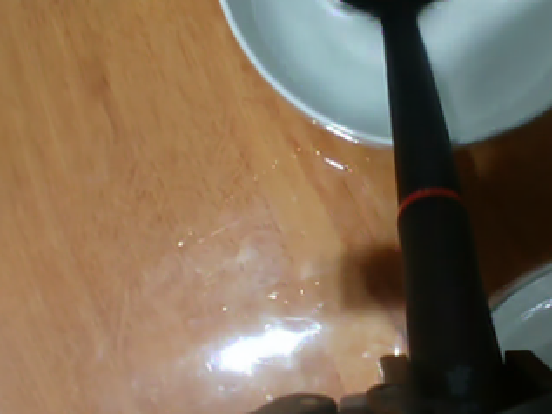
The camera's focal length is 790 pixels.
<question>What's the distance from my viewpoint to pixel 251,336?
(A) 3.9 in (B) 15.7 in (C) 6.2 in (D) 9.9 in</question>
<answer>(B)</answer>
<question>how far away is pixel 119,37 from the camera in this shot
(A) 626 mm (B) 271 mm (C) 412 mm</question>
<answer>(C)</answer>
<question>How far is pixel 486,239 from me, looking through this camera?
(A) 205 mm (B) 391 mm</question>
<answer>(B)</answer>
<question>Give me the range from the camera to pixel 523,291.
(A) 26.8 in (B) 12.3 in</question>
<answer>(B)</answer>
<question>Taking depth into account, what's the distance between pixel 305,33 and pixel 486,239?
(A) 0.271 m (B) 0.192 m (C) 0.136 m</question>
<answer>(C)</answer>
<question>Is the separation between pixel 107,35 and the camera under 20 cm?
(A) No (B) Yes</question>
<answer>(A)</answer>
